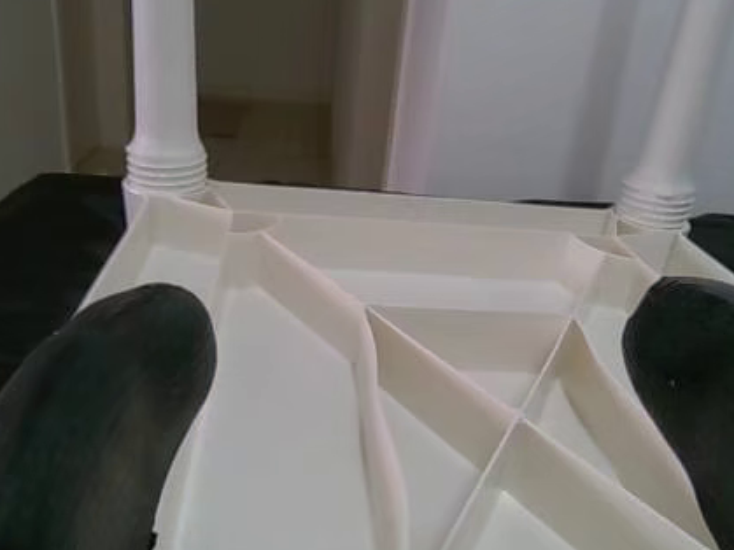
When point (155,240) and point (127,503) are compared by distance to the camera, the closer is point (127,503).
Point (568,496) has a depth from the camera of 245 mm.
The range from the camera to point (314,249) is 419 mm.
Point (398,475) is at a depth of 253 mm.
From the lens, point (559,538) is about 248 mm away.
